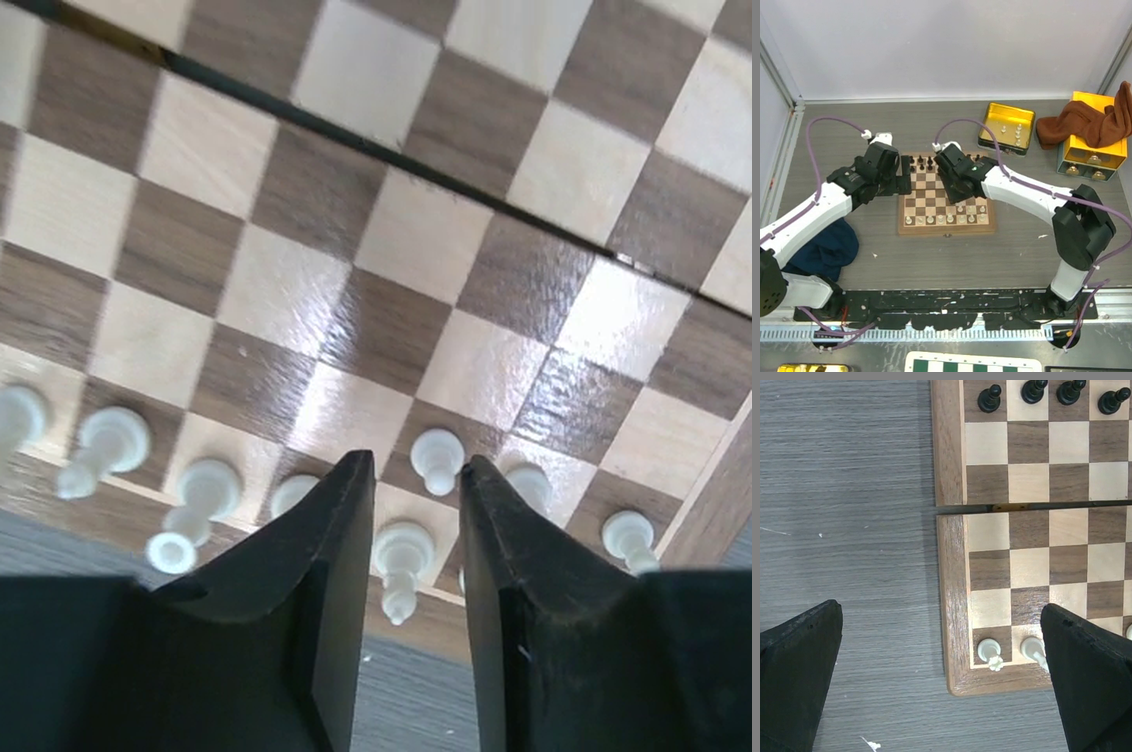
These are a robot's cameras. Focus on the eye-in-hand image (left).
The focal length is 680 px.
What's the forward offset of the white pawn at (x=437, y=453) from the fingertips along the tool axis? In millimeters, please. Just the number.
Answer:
34
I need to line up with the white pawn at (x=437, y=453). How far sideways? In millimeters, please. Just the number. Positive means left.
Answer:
-7
